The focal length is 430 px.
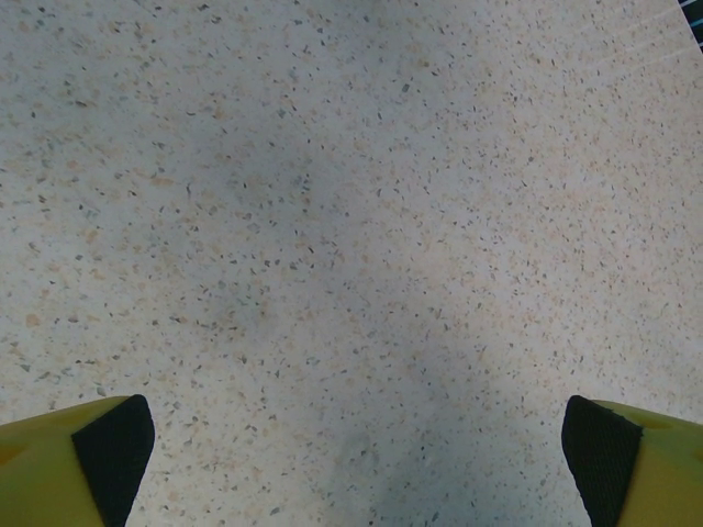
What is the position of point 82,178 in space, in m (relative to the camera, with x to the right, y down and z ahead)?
(-0.102, -0.032, 0.161)

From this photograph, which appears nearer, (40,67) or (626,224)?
(40,67)

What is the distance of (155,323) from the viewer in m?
0.173

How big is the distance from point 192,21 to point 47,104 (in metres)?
0.066

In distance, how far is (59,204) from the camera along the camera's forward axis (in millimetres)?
158

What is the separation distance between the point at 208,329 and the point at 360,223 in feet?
0.286

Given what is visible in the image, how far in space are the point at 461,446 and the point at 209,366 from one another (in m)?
0.151

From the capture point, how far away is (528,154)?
26.1 centimetres

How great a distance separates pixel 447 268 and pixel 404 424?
0.285ft

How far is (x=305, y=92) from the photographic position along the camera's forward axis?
0.653 feet

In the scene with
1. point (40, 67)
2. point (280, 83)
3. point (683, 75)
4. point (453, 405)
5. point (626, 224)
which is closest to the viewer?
point (40, 67)

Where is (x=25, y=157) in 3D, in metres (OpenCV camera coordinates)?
(-0.118, -0.038, 0.154)

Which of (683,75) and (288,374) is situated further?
(683,75)

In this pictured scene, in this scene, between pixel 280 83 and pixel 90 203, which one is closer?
pixel 90 203

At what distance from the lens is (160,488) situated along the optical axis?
0.176m

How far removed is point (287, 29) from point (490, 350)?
202 millimetres

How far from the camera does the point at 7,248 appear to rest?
5.97 inches

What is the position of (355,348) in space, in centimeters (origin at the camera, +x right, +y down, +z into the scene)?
(0.2, 4.3, 21.3)

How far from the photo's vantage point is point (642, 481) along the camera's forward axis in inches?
2.79

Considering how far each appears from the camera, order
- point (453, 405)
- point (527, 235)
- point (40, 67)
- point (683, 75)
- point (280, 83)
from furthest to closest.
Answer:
point (683, 75), point (527, 235), point (453, 405), point (280, 83), point (40, 67)

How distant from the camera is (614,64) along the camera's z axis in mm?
295

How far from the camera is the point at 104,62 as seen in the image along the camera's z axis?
16.3 cm

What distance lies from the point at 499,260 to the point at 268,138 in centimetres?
14.9
